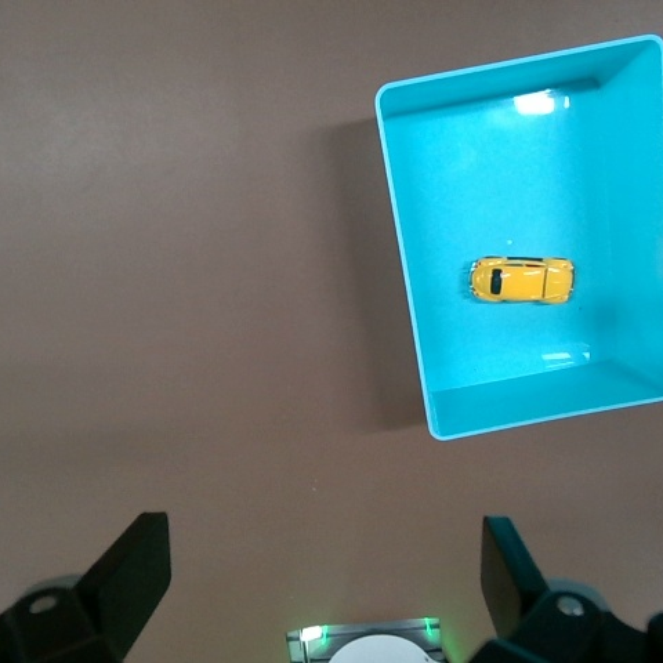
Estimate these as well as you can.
The physical width of the small yellow car at pixel column 499, row 279 comes out to 4 cm.
Physically, the small yellow car at pixel column 499, row 279 is about 11 cm in length.
The small yellow car at pixel column 499, row 279 lies at roughly 55 cm from the camera.
Measured from the camera, the teal bin at pixel column 536, row 155 is 55 cm away.
